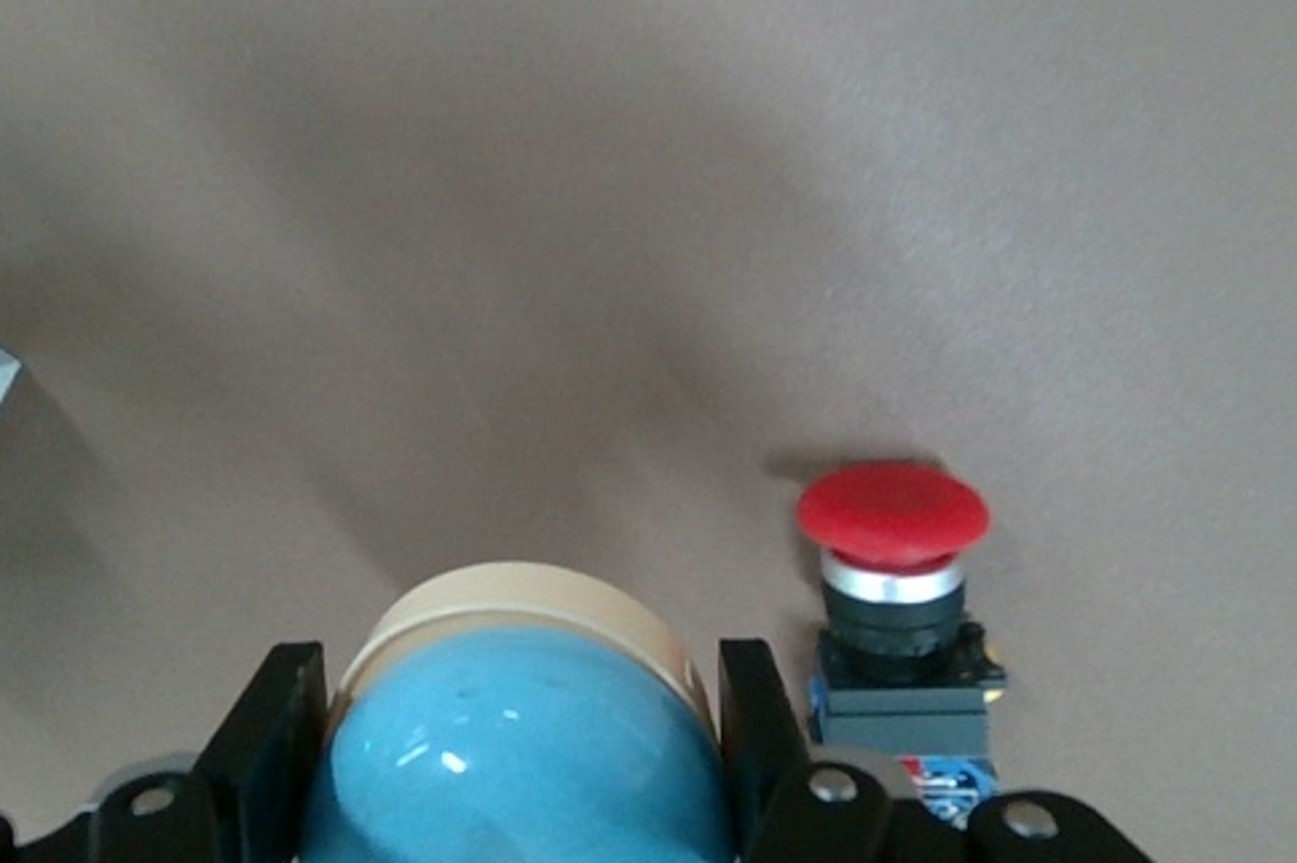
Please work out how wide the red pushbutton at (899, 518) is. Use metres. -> 0.04 metres
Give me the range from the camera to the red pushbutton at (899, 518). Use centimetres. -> 20 centimetres
